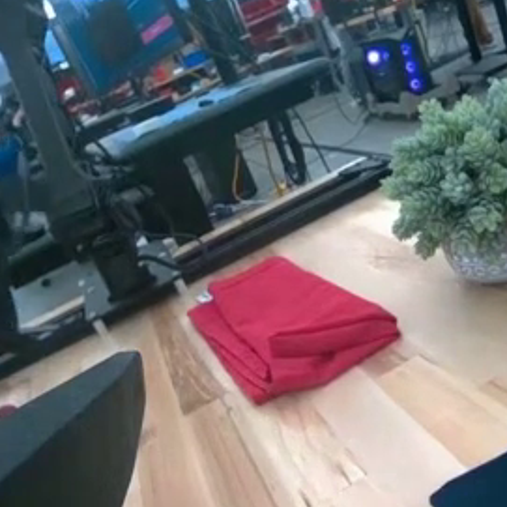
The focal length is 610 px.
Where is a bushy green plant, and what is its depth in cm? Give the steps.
Position in the image: (483, 182)
Endpoints: (464, 98), (505, 234)
Apparent span = sqrt((505 - 464)^2 + (234 - 98)^2) = 142 px
True span ≈ 10.2 cm
Depth = focal length * true span / apparent span = 610 * 10.2 / 142 = 43.8 cm
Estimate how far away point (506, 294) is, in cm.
45.9
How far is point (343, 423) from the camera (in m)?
0.399
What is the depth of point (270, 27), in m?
4.203
